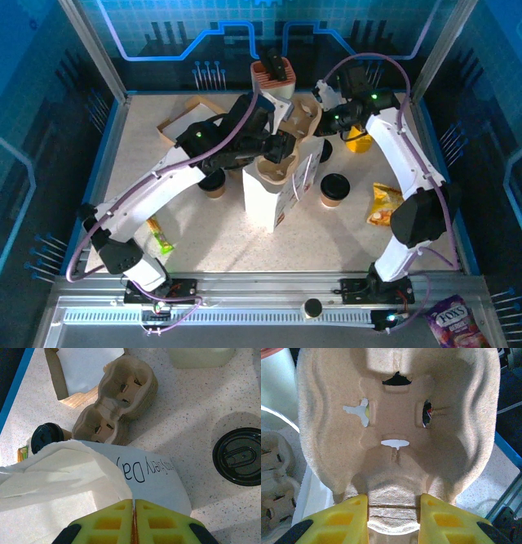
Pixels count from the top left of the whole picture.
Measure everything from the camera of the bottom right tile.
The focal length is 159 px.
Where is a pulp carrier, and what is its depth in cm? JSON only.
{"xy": [395, 429], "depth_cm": 12.0}
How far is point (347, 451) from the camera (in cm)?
10.0
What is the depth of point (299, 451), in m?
0.414
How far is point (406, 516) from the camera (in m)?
0.084
